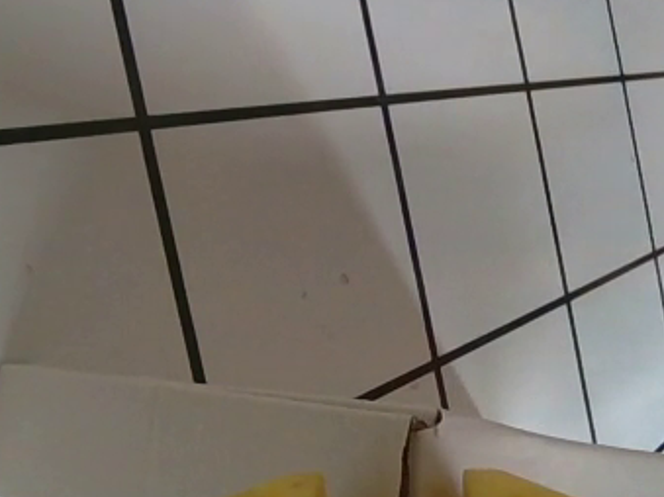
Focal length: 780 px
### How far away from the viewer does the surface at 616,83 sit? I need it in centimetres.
41.2

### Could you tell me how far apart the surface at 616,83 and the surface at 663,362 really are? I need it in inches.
6.2

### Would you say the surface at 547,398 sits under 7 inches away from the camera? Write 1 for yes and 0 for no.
0

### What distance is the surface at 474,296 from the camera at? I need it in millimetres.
311

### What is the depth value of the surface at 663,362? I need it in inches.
16.6

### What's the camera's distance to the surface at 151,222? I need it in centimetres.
21.5

